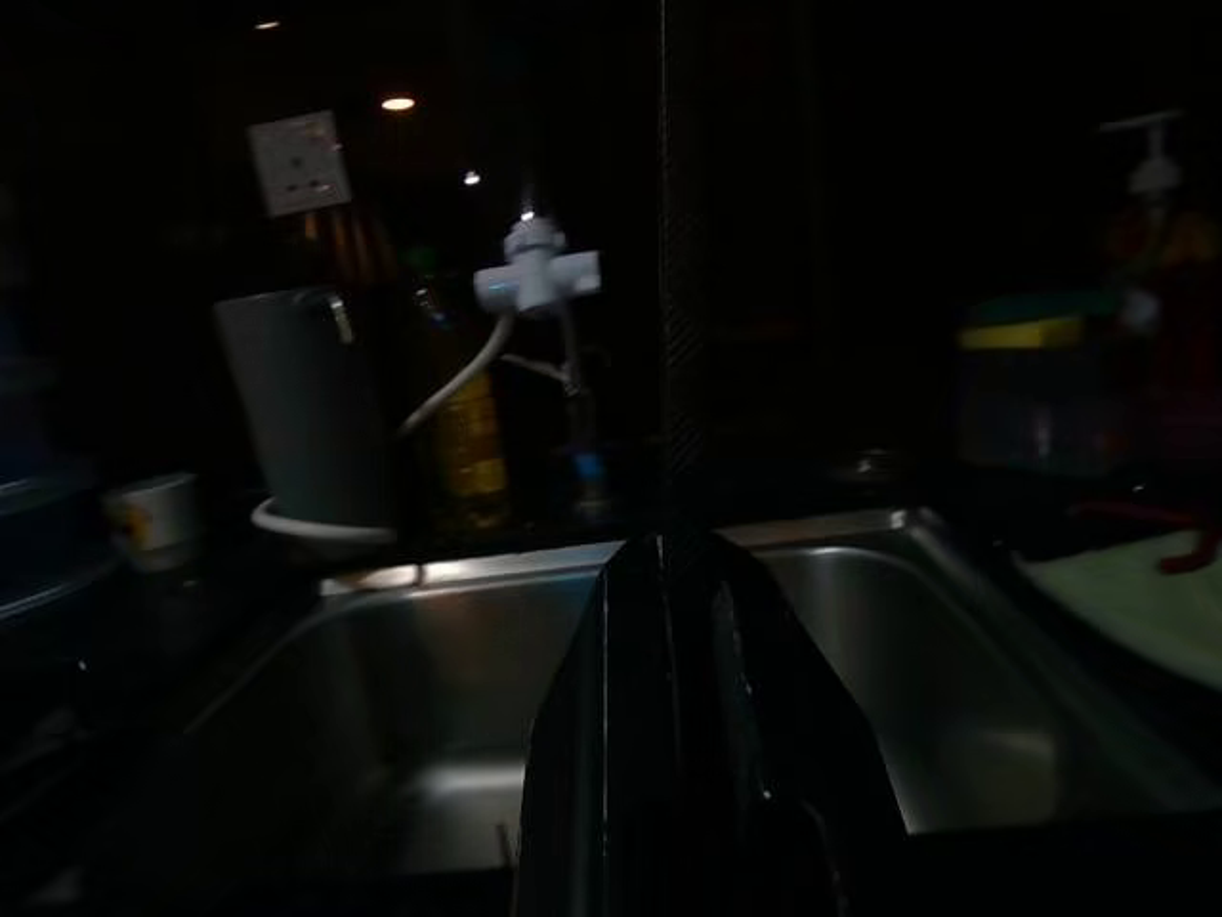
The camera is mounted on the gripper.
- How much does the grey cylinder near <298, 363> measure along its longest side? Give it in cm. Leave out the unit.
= 19.9
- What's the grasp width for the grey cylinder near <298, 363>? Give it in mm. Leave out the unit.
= 106
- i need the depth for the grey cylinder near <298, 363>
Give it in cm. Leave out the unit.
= 63.5
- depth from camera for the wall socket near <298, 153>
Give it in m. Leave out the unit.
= 0.699
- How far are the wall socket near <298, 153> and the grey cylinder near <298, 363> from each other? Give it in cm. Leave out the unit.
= 21.0
